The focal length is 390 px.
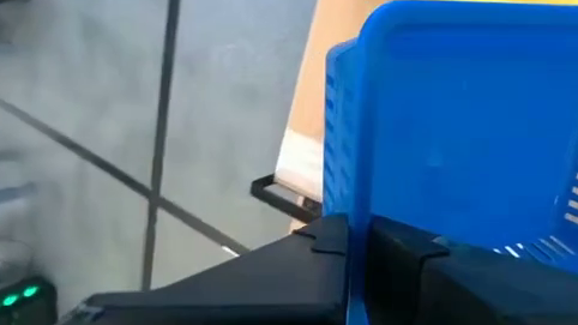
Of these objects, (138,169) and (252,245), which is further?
(138,169)

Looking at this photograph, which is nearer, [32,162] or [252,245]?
[252,245]

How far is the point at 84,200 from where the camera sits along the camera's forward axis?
2.358 metres

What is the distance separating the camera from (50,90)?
2.320 metres

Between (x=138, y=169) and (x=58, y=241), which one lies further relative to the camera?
(x=58, y=241)

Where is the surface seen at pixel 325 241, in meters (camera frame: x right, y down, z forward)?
(0.007, 0.015, 0.074)

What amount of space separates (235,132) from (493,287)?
1600 millimetres

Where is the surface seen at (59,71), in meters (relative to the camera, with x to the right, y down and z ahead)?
(-1.264, -0.503, 2.237)

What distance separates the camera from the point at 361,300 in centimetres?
9.1

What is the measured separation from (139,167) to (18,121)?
116.3 cm

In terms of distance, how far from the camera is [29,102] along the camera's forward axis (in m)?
2.475

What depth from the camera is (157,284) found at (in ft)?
6.958

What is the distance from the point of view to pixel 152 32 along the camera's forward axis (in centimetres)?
178.1

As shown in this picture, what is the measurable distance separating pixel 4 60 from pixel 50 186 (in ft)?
2.722

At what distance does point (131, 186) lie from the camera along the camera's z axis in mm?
2076

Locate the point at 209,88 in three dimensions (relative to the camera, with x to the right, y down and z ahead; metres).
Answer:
(-0.330, -0.311, 1.658)

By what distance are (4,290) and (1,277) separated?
1.540 feet

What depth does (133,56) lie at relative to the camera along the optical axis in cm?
188.3

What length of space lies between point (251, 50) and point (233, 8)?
0.178 m

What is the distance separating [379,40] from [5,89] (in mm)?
3138

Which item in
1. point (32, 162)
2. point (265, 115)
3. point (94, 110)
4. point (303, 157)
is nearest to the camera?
point (303, 157)

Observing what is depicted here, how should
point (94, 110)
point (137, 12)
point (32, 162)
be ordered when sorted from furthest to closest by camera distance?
1. point (32, 162)
2. point (94, 110)
3. point (137, 12)

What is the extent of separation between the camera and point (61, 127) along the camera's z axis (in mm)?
2337
